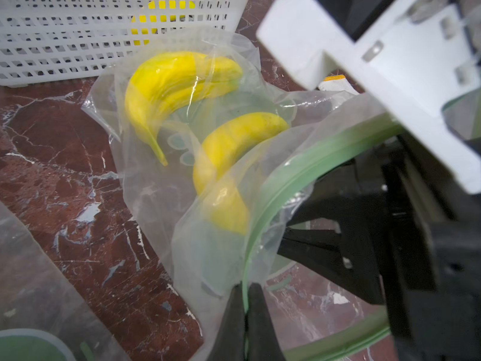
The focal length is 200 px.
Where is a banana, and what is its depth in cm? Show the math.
Position in the image: (165, 79)
Endpoints: (136, 132), (207, 56)
Span in pixels = √((207 - 136)² + (132 - 56)²) = 104 px
True span ≈ 10.6 cm
Depth = focal length × true span / span in pixels = 200 × 10.6 / 104 = 20.4 cm
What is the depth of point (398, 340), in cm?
7.7
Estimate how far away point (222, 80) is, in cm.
22.9
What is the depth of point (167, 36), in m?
0.243
